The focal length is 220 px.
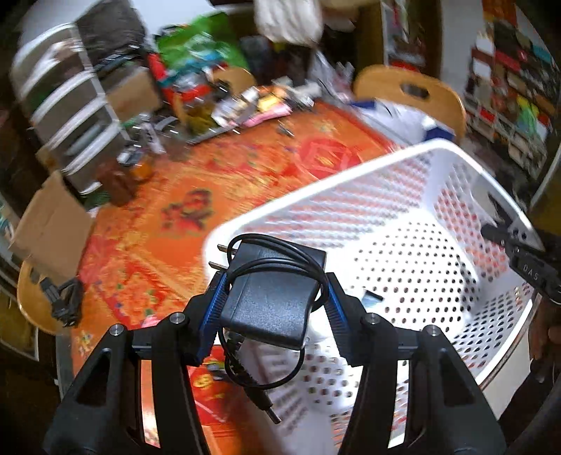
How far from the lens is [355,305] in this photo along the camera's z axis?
3.43 inches

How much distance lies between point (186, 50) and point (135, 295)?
118.4 centimetres

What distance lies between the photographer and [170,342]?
0.062m

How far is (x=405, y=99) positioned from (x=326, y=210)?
27.76 inches

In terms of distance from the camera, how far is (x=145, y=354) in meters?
0.062

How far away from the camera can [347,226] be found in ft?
0.890

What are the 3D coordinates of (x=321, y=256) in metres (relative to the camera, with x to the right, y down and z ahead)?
(0.026, 0.019, 0.119)

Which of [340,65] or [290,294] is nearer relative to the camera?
[290,294]

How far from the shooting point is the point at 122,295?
344 mm

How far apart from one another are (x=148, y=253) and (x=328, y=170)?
42.8 centimetres

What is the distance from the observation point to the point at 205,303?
0.293ft

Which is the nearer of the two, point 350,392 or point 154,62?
point 350,392

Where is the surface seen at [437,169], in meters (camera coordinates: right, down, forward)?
(0.227, -0.075, 0.230)

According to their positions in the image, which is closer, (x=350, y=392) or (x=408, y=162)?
(x=350, y=392)

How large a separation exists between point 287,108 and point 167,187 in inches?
17.45

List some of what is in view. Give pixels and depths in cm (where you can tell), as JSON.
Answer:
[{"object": "white perforated basket", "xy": [350, 182], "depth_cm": 22.4}, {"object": "black power adapter", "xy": [270, 308], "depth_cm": 10.0}, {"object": "prongs", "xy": [220, 266]}]

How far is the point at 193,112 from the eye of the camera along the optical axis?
577mm

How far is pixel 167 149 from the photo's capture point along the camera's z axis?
0.630 metres
